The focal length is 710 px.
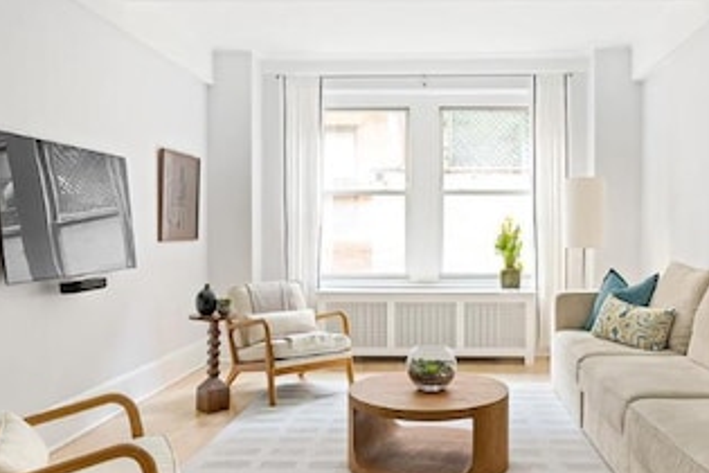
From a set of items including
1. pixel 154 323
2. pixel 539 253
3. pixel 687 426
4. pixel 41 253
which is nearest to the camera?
pixel 687 426

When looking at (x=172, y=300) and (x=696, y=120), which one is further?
(x=172, y=300)

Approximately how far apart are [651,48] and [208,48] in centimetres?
364

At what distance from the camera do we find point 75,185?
156 inches

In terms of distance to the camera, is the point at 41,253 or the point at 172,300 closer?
the point at 41,253

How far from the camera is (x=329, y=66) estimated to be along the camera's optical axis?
644 cm

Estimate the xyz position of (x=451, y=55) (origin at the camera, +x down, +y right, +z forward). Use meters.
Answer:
(-1.61, 0.88, 6.21)

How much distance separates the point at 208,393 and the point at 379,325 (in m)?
2.02

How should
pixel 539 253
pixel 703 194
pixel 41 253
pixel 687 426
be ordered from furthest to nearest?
1. pixel 539 253
2. pixel 703 194
3. pixel 41 253
4. pixel 687 426

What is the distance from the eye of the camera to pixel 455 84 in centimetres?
638

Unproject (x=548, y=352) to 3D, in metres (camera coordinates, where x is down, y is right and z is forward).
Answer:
(1.06, 1.78, 6.29)

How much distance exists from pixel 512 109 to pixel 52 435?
4600 millimetres

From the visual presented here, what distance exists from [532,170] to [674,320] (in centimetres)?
255

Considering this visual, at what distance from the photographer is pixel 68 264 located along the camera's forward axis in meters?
3.85

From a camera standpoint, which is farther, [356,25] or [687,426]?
[356,25]

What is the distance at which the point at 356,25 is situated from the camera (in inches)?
214

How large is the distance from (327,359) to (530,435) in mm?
1646

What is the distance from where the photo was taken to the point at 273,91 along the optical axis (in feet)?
21.6

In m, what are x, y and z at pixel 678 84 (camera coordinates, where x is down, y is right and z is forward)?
(-1.10, 2.35, 4.89)

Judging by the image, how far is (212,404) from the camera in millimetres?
4604

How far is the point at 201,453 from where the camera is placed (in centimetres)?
376

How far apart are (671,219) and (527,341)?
1657 mm

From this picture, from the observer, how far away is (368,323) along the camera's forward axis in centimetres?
627
